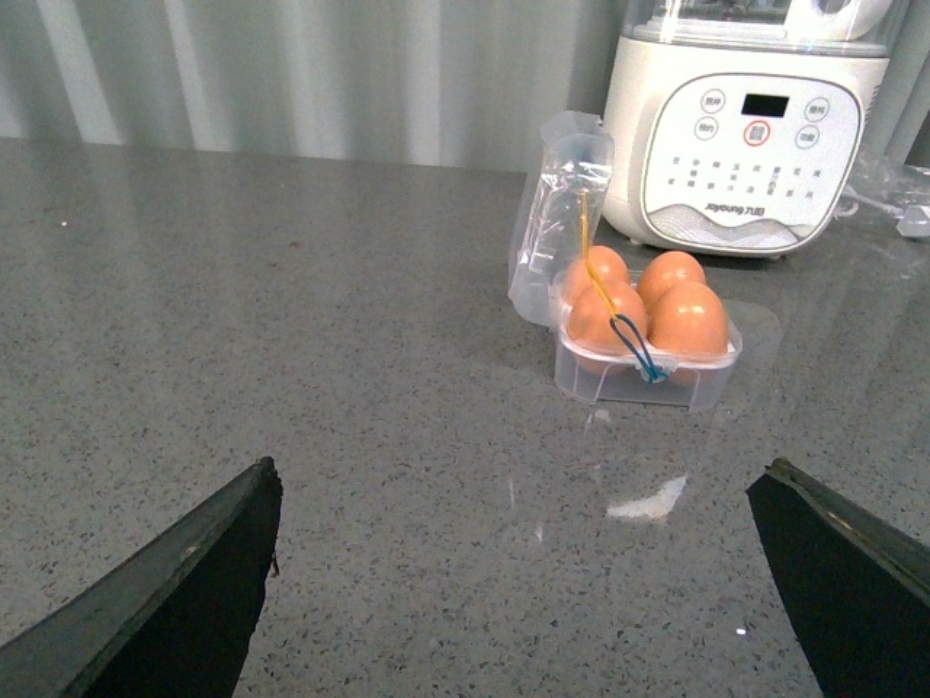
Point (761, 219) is 50 mm above the tabletop.
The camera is 192 mm above the tabletop.
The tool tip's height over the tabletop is 120 mm.
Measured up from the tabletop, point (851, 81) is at 153 mm.
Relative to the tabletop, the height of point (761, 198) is 67 mm.
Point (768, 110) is 131 mm above the tabletop.
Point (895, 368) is 0 mm above the tabletop.
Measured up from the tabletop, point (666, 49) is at 165 mm.
